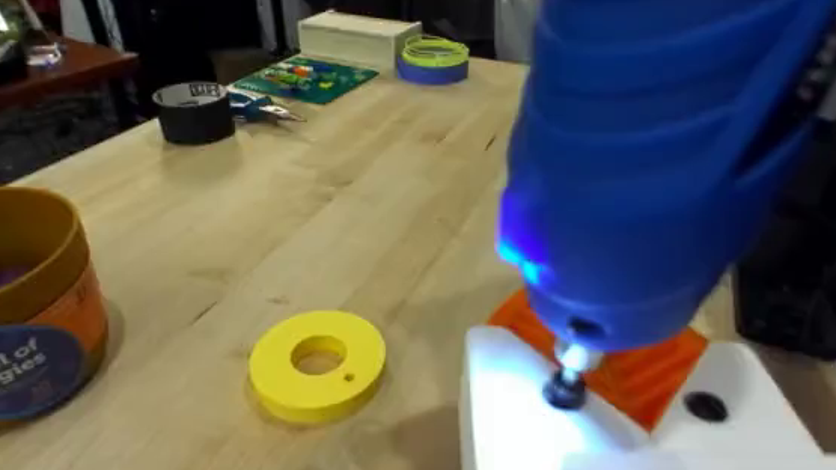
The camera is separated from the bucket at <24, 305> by twelve inches.
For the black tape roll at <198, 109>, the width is three inches.
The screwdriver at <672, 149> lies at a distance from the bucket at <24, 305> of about thirteen inches.
